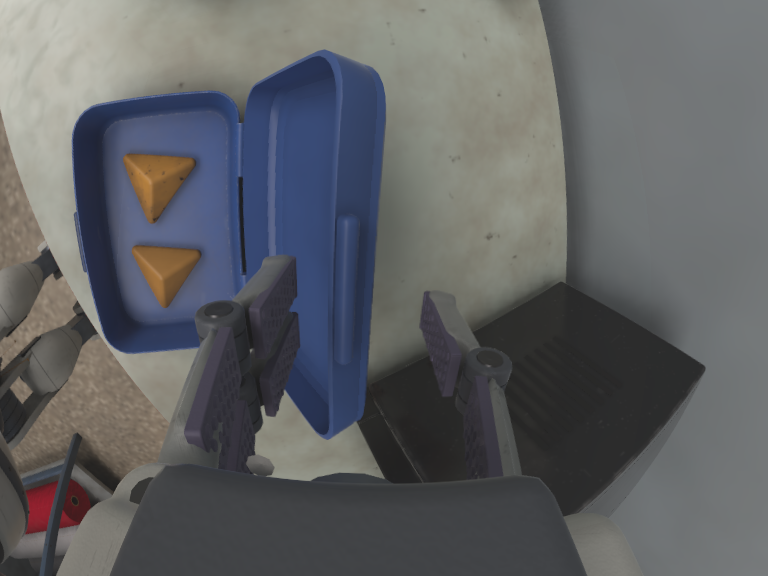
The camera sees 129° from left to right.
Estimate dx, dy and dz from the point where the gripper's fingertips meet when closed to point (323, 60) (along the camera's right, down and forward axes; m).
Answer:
(-0.017, -0.117, -0.004)

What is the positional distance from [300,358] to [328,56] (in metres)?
0.21

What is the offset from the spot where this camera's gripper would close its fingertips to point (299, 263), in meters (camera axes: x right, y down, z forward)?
(-0.049, -0.032, 0.101)

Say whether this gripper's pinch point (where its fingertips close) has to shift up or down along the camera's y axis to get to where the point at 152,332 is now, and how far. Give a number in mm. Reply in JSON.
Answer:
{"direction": "down", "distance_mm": 27}

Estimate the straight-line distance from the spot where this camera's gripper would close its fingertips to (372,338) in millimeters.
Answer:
260

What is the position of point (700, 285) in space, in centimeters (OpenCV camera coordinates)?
(38.6, -0.3, 28.8)

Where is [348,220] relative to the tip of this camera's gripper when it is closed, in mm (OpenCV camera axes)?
(-4, -41, -3)

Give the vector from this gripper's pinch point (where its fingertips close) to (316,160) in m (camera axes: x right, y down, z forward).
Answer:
(-0.030, -0.090, 0.057)

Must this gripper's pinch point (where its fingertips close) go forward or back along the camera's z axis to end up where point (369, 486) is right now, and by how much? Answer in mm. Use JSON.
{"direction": "back", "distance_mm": 111}

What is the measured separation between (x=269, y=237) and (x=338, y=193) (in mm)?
146

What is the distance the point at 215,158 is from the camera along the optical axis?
246 mm

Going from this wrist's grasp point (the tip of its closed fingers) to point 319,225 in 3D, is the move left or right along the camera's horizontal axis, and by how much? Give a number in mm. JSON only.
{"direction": "left", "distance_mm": 29}

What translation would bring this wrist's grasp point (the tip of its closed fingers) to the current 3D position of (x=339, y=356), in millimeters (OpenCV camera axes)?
(-11, 16, 21)

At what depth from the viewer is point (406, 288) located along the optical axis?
0.38 meters

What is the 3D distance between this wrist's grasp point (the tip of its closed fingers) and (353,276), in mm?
21

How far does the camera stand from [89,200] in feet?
0.64

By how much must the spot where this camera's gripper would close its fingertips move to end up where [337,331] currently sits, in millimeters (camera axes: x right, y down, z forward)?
(-11, 4, 17)

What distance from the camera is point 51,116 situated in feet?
0.54

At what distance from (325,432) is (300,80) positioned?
0.21 m

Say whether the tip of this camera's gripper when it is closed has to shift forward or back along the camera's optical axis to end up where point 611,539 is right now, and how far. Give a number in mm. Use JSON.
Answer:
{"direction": "back", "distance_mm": 101}
